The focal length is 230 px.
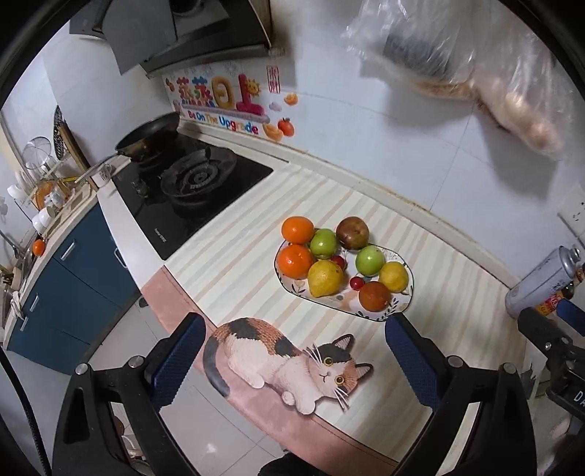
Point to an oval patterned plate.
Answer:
(397, 307)

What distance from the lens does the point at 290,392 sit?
1.042ft

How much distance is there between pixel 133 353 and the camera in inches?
40.34

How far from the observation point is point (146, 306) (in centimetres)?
120.6

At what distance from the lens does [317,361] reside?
0.346m

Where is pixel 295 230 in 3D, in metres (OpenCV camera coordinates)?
(0.002, -0.035, 0.411)

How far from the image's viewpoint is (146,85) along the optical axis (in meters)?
0.688

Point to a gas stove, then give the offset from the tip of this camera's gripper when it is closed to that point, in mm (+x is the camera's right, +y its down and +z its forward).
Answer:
[194, 194], offset (-279, -187, 443)

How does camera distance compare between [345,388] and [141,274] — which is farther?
[141,274]

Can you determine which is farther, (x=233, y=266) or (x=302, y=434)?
(x=233, y=266)

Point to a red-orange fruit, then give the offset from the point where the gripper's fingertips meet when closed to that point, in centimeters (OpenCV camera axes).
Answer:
(374,296), offset (13.2, 4.2, 21.8)

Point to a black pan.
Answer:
(150, 132)

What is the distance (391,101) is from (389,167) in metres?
0.158

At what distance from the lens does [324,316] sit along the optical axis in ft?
1.284

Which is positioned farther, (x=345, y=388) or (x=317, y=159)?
(x=317, y=159)

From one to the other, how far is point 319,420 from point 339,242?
1.126 ft

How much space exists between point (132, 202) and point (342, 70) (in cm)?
73.2

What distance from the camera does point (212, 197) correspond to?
0.579m

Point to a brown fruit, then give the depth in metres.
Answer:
(352, 233), 0.393 metres

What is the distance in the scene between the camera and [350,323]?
38.0cm

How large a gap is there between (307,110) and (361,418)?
2.155 ft

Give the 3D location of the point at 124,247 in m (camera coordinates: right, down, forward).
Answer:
(-0.489, -0.005, 0.512)
